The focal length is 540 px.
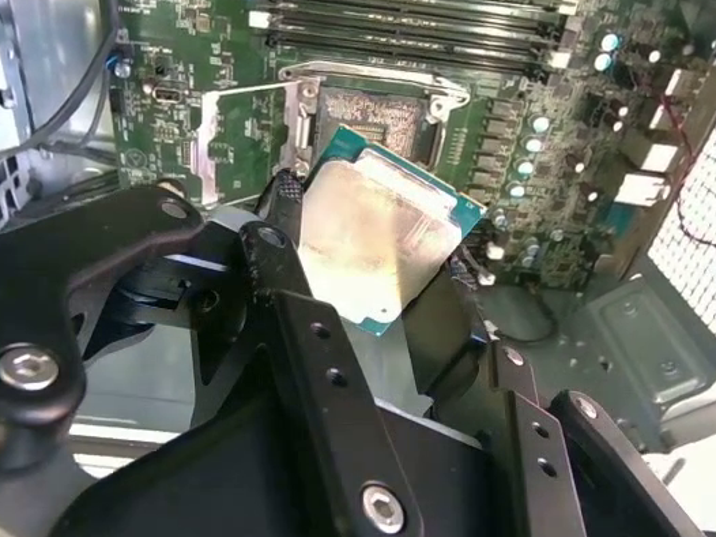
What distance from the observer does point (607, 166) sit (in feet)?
1.03

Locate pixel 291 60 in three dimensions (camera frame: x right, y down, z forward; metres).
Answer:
(-0.035, -0.108, 0.281)

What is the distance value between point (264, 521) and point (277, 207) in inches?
3.22

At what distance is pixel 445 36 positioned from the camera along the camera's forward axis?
0.28m

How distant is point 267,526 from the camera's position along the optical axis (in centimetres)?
6.0

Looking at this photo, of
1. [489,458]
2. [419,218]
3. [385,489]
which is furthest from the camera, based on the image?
[419,218]

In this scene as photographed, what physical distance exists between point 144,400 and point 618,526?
0.661 ft

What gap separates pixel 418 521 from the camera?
0.06 m

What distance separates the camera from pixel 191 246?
4.02 inches

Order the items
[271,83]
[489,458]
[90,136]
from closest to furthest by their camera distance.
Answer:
[489,458] < [271,83] < [90,136]

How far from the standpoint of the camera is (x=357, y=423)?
0.07 m

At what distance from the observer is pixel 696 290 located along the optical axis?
0.891 feet

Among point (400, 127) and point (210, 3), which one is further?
point (400, 127)

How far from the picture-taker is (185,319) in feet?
0.34

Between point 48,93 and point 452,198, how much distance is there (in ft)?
0.88

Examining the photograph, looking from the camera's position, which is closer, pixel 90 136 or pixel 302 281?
pixel 302 281

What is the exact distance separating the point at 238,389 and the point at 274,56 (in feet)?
0.76

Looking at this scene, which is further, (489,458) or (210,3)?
(210,3)

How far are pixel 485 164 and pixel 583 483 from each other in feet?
0.76

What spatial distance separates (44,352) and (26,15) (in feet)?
0.96

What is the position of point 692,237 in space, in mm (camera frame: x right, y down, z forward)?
(167, -15, 277)

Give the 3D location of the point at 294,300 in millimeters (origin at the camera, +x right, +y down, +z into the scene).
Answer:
(-11, 5, 89)

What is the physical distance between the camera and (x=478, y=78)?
0.29 metres
